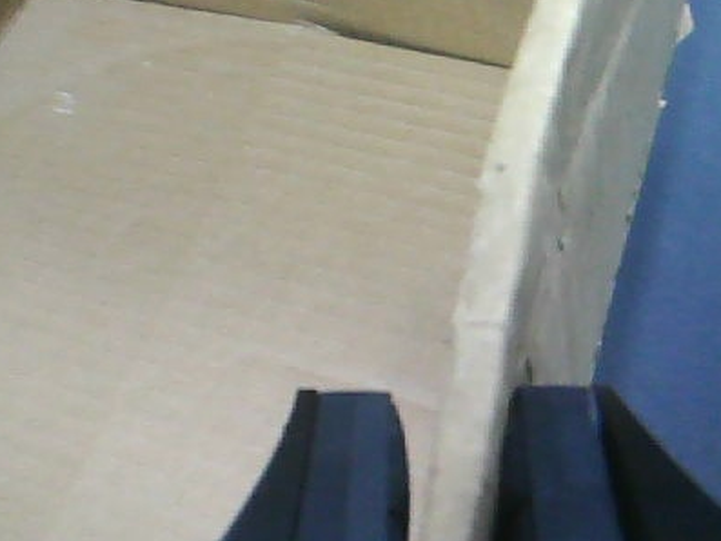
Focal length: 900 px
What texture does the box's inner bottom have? It has faint parallel ridges running across it.
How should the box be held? Pinch its side wall gently so the wall doesn't bend or crush.
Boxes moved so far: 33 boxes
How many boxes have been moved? 33 boxes
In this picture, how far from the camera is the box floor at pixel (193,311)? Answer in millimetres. 315
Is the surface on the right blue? Yes, it's blue.
